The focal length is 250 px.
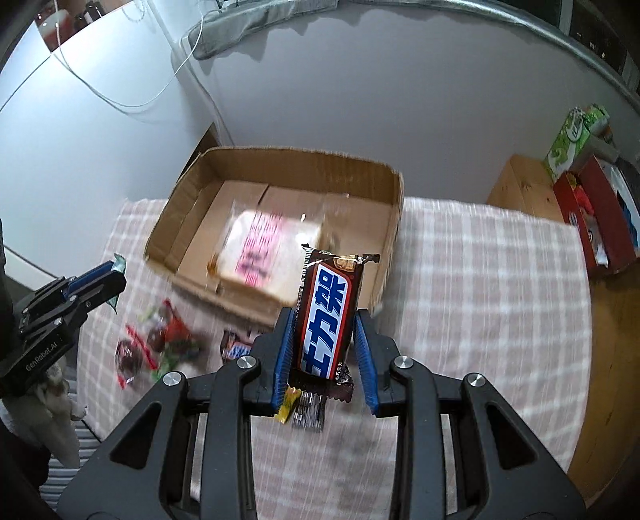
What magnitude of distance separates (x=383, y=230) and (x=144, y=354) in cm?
34.0

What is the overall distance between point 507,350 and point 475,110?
1.993 feet

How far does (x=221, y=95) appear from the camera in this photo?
57.9cm

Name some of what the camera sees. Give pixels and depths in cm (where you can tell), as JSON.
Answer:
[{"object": "checked tablecloth", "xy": [480, 280], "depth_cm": 21.8}, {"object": "green carton", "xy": [576, 132]}, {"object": "brown chocolate bar", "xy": [330, 316], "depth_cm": 10.5}, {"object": "red box", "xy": [600, 216]}, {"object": "yellow packet", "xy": [290, 404], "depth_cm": 19.5}]

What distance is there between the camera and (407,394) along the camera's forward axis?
63 mm

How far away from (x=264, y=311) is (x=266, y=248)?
0.061m

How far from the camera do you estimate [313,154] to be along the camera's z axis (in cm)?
24.5

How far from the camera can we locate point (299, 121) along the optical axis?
65.5cm

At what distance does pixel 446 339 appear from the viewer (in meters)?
0.203

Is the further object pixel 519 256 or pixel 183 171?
pixel 183 171

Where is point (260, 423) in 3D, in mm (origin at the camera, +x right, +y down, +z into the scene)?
(-61, 168, 196)

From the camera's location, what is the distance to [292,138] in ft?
2.368

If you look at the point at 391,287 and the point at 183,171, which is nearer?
the point at 391,287

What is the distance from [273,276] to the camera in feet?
0.719

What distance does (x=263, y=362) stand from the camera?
0.260ft

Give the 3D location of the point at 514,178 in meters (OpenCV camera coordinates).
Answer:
(0.592, -0.228, 0.561)

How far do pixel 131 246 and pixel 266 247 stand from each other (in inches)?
11.58

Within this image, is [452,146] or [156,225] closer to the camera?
[156,225]
